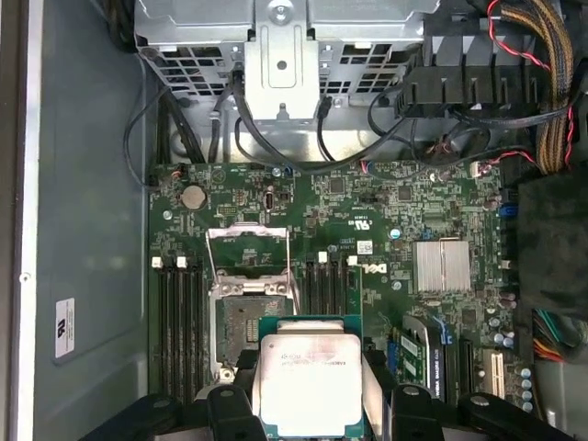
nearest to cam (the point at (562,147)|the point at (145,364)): point at (562,147)
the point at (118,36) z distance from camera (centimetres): 25.3
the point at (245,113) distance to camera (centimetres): 24.7
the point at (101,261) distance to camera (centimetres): 23.9
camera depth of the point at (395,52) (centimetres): 25.6
